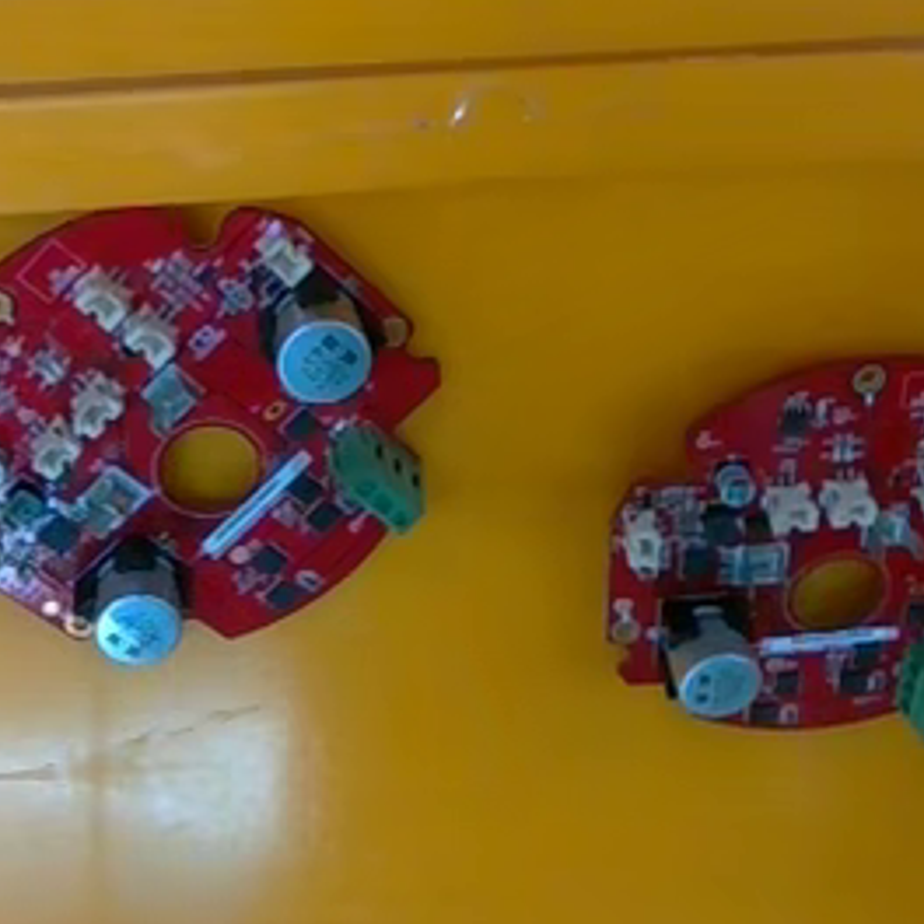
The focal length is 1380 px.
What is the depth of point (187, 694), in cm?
28.3
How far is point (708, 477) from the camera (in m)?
0.255
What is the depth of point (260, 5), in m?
0.171
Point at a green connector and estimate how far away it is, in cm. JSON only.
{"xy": [372, 470], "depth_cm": 24.7}
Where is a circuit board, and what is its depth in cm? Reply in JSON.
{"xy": [57, 400], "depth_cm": 24.6}
